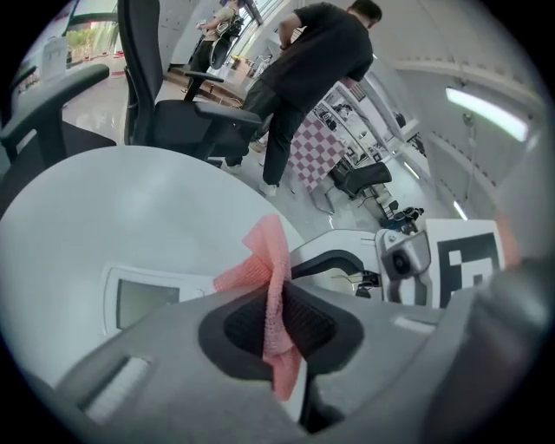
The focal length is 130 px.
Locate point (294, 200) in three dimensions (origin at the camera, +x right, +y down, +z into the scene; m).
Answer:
(0.201, -0.207, 1.521)

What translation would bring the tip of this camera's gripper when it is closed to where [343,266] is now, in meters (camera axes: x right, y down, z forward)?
(0.059, -0.005, 0.009)

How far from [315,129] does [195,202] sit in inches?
49.65

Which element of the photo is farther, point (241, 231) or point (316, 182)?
point (316, 182)

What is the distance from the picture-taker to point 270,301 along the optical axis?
0.296ft

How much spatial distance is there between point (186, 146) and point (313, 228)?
1397mm

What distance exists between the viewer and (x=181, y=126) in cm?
43.0

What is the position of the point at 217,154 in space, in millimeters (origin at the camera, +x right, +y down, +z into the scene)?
(-272, -288, 529)

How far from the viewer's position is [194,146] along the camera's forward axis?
44.0cm

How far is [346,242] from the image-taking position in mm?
110

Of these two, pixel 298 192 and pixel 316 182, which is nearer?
pixel 316 182

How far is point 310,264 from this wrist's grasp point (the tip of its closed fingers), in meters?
0.025

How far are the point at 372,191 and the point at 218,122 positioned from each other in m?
4.015

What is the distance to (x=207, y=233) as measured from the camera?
5.30 inches

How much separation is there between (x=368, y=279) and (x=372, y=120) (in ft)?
10.970

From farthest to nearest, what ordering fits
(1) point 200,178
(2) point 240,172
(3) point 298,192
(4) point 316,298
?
(3) point 298,192, (2) point 240,172, (1) point 200,178, (4) point 316,298

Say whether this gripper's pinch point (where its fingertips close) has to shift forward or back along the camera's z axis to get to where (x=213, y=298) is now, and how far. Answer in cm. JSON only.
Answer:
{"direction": "back", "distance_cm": 4.7}

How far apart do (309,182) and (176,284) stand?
1.416 meters

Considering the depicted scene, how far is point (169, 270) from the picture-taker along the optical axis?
3.69 inches

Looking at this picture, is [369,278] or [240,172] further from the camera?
[240,172]

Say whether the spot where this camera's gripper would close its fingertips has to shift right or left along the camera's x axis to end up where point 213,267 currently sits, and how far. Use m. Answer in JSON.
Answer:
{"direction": "left", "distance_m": 0.073}

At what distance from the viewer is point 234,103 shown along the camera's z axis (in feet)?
5.870

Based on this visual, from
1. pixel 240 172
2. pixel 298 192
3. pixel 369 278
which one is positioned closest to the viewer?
pixel 369 278

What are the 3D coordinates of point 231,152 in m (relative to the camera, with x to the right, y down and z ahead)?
(-0.224, -0.321, 0.577)

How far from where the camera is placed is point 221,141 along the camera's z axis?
518 millimetres

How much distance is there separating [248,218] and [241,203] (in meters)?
0.026

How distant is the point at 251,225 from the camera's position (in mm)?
176
